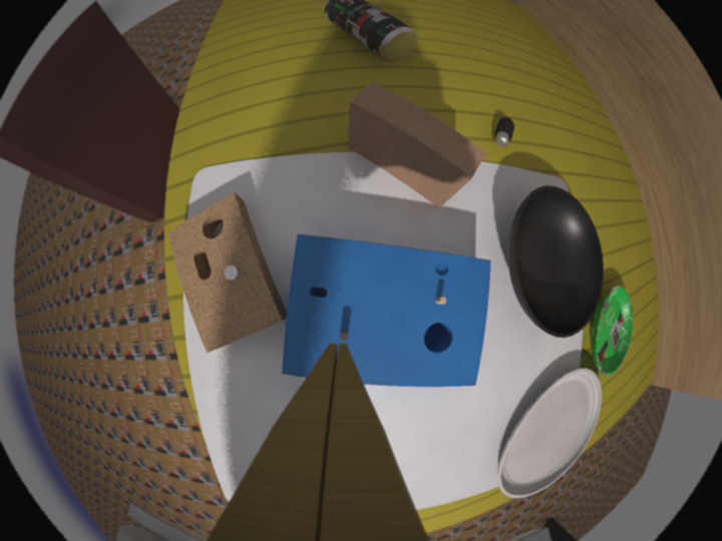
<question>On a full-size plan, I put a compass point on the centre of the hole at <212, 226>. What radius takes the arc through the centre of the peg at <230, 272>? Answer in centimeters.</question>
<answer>4.4 centimeters.</answer>
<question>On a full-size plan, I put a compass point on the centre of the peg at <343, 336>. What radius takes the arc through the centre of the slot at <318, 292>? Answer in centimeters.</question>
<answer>3.1 centimeters.</answer>
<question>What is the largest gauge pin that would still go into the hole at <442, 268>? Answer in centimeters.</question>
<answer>1.0 centimeters.</answer>
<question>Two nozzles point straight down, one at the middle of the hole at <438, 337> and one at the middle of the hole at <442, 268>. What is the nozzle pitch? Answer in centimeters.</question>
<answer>4.7 centimeters.</answer>
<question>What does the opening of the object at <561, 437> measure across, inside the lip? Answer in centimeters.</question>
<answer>17.3 centimeters.</answer>
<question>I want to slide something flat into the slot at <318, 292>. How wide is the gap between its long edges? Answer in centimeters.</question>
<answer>0.6 centimeters.</answer>
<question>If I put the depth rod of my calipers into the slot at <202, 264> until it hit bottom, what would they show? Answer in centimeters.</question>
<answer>1.9 centimeters.</answer>
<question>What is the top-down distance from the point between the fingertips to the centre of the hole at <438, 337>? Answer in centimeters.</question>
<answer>6.6 centimeters.</answer>
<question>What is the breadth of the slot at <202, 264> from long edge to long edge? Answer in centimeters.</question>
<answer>1.3 centimeters.</answer>
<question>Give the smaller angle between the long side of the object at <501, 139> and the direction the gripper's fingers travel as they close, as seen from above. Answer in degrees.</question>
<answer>61°.</answer>
